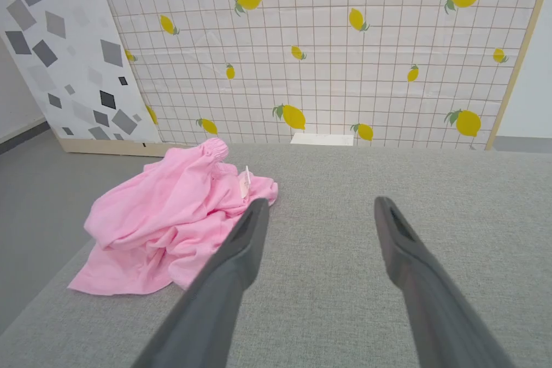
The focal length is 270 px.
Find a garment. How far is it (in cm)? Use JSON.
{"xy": [162, 219], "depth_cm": 22.4}
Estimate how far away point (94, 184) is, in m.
1.041
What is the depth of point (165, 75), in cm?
93.8
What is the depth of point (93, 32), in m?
0.873
